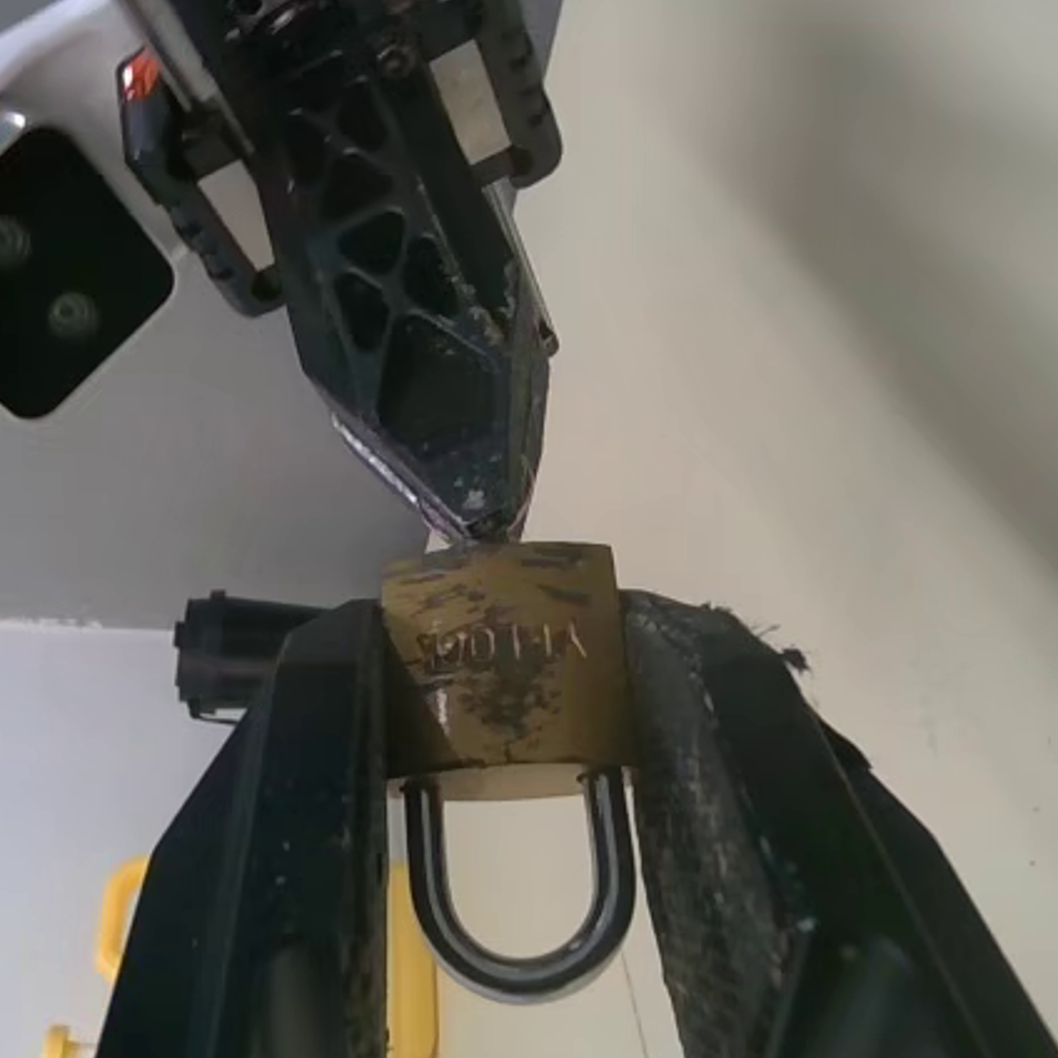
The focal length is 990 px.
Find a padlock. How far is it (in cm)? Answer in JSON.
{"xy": [507, 697], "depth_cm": 8.9}
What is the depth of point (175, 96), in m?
0.14
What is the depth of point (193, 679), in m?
0.61
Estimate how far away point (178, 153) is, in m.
0.14
